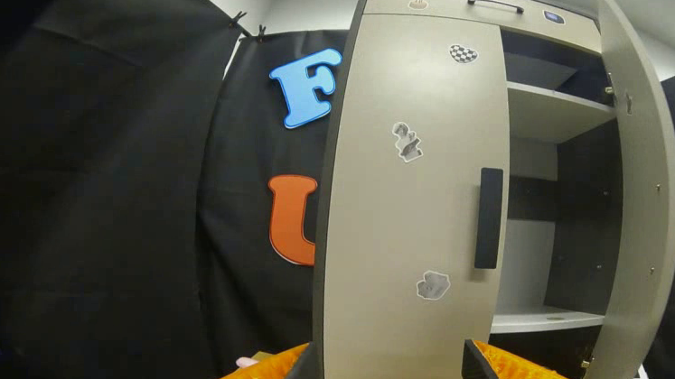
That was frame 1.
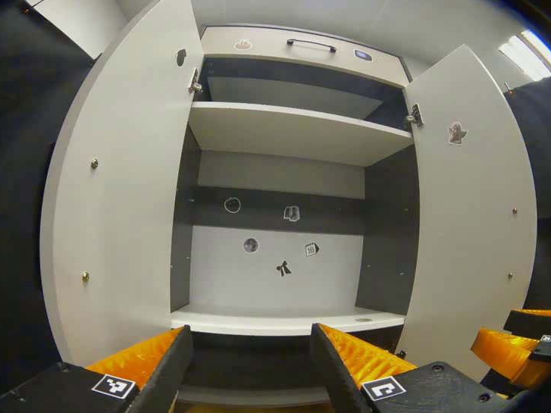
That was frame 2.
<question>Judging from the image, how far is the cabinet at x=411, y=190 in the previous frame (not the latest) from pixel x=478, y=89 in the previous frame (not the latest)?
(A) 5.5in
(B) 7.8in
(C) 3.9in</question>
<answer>B</answer>
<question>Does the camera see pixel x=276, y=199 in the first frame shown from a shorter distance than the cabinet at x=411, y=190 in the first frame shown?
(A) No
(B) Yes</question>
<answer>A</answer>
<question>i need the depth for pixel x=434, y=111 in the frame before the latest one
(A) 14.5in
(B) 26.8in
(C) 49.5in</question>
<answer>A</answer>
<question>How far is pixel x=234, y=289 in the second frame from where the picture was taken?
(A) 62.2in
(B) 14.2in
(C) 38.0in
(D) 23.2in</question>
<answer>D</answer>
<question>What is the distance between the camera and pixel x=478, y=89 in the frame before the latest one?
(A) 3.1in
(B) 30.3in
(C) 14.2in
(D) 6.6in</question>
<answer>C</answer>
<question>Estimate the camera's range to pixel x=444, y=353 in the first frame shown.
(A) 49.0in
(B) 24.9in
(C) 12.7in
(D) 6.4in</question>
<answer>C</answer>
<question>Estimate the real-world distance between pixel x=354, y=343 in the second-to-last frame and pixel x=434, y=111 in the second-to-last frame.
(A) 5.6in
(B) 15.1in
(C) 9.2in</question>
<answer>B</answer>
